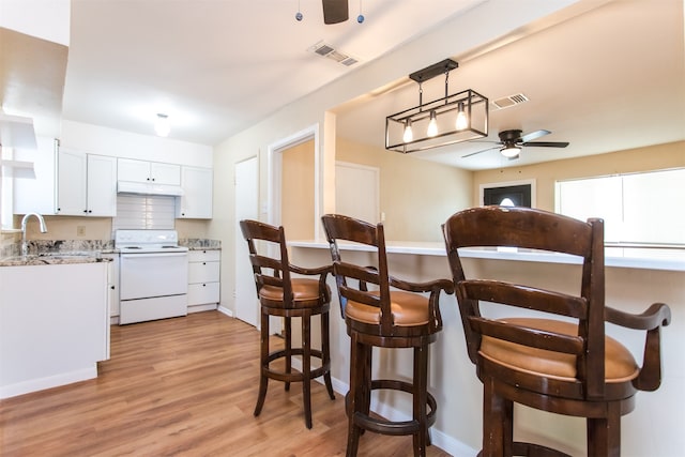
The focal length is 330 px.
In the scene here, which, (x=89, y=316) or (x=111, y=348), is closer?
(x=89, y=316)

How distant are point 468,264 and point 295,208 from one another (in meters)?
2.57

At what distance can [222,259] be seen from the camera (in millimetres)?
4699

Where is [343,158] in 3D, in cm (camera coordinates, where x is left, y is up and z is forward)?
(-1, 92, 443)

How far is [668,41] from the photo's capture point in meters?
2.19

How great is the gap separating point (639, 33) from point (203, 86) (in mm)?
3258

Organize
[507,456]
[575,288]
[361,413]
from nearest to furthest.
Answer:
[507,456] < [575,288] < [361,413]

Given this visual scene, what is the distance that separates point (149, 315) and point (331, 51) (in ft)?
12.0

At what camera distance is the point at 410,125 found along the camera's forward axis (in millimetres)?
2572

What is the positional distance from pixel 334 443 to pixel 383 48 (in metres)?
2.50

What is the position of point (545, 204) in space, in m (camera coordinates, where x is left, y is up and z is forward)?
(-3.45, 0.40, 5.69)

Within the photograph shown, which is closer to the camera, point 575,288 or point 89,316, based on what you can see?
point 575,288

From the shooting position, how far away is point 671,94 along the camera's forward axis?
301 centimetres

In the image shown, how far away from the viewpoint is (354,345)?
1.50 m

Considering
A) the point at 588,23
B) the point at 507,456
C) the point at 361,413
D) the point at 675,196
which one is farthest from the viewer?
the point at 675,196

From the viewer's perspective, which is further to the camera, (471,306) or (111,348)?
(111,348)

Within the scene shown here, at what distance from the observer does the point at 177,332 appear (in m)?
3.70

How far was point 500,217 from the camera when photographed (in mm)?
836

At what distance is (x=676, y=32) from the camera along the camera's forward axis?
2.09 meters

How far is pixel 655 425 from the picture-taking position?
45.1 inches

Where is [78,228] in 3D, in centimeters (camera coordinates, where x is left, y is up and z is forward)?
(328, 0, 415)

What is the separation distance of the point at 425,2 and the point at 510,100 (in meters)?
1.65

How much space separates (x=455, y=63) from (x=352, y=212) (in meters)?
2.62
